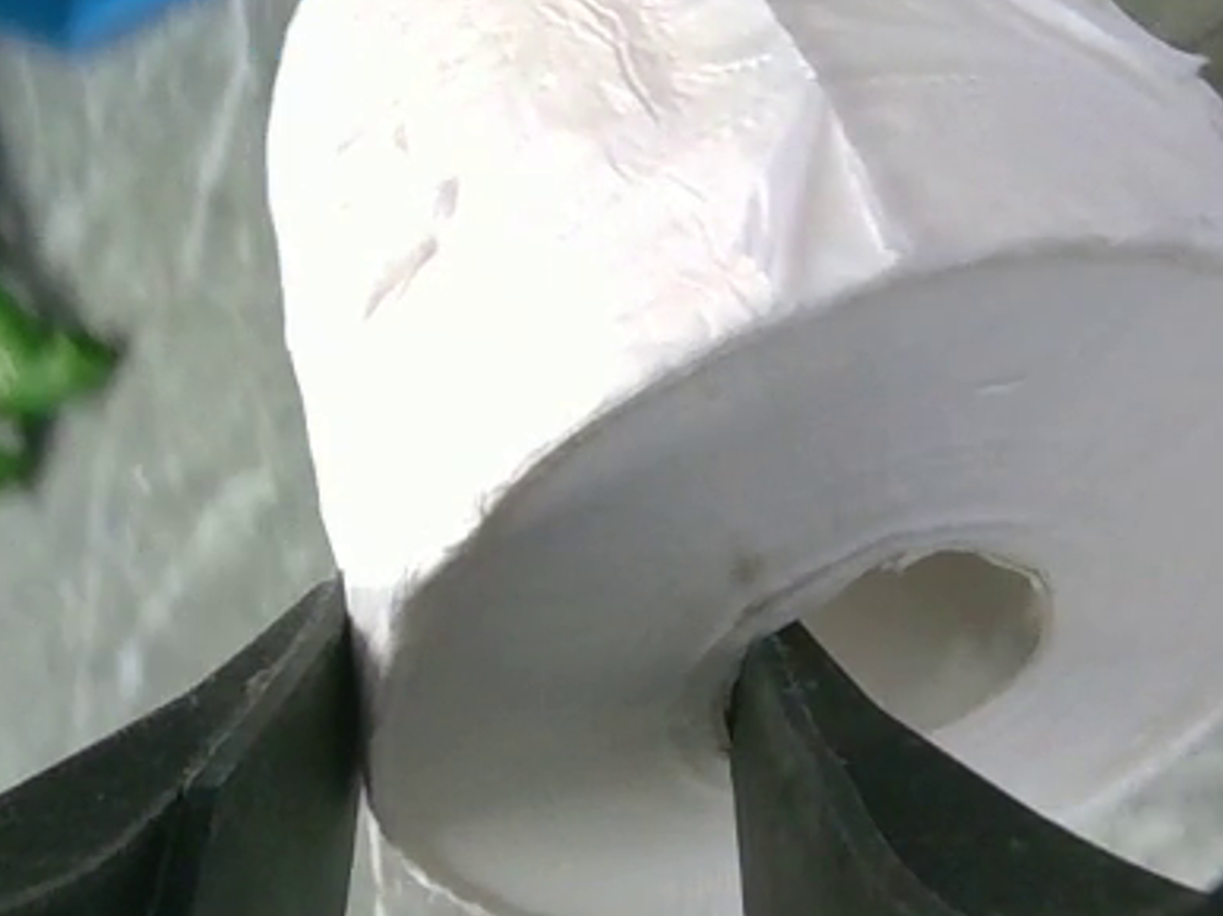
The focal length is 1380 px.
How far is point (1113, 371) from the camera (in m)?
0.11
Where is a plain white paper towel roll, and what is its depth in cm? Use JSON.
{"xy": [816, 279], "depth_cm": 9.9}
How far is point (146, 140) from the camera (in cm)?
45.6
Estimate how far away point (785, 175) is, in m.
0.10
